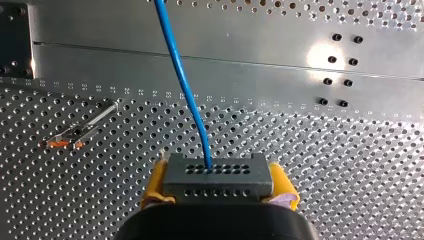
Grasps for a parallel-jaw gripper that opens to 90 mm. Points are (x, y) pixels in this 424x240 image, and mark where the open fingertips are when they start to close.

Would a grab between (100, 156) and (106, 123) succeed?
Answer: No

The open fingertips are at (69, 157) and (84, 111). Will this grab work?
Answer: Yes

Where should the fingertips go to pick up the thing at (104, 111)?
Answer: [[72, 148], [79, 119]]

